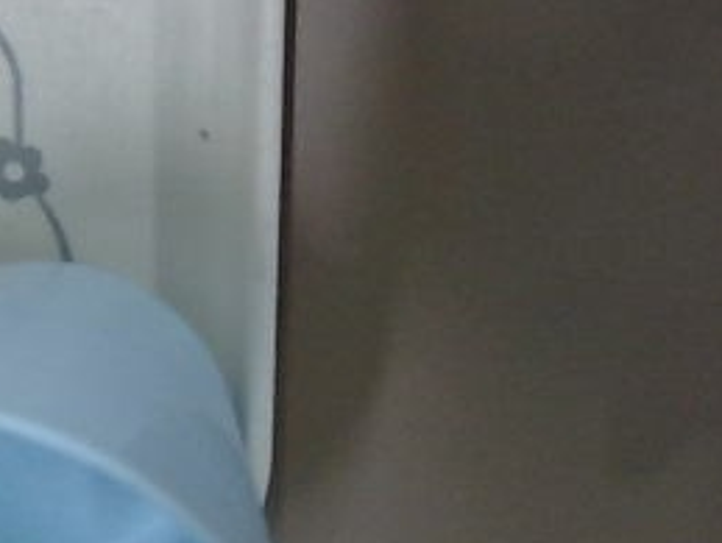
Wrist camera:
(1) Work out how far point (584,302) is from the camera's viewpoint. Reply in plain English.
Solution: The estimated depth of point (584,302) from the camera is 20.5 cm.
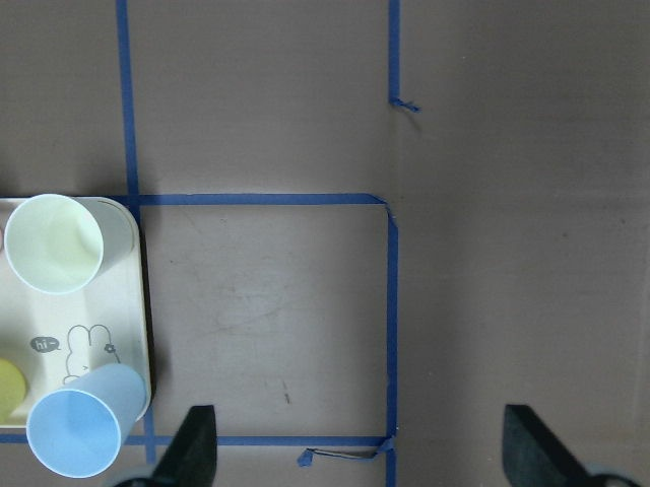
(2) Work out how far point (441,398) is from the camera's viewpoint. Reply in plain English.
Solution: The estimated depth of point (441,398) from the camera is 45.8 cm.
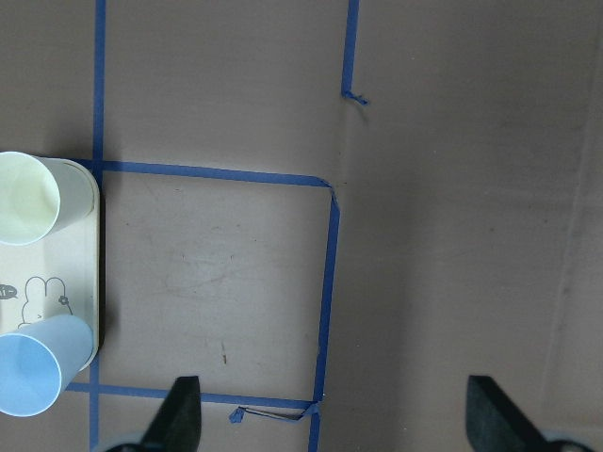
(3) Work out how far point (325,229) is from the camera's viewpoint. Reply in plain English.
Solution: The estimated depth of point (325,229) from the camera is 44.1 cm.
